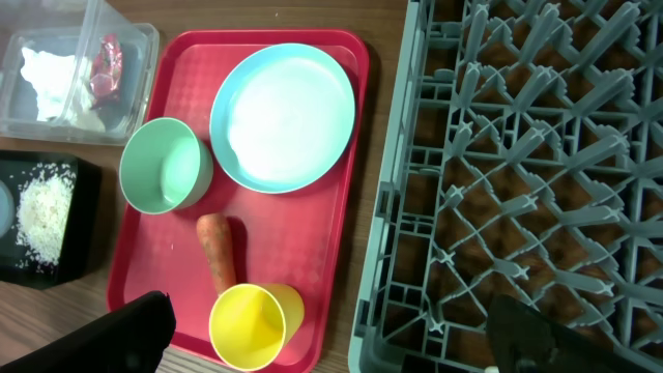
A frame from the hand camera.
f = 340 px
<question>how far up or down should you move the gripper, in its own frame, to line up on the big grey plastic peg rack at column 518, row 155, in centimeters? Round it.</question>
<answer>3 centimeters down</answer>
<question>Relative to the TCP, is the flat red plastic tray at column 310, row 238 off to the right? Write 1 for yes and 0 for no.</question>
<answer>0</answer>
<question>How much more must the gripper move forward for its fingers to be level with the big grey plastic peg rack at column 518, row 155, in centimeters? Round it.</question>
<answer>~22 centimeters</answer>
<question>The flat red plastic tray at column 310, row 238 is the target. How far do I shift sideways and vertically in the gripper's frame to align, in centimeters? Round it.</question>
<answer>2 centimeters left, 14 centimeters down</answer>
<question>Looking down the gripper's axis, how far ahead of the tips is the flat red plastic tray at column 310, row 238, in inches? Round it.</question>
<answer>~10 inches</answer>
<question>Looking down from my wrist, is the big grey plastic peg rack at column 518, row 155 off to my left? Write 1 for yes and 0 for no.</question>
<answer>0</answer>
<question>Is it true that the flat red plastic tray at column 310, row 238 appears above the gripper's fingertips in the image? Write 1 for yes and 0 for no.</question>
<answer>1</answer>
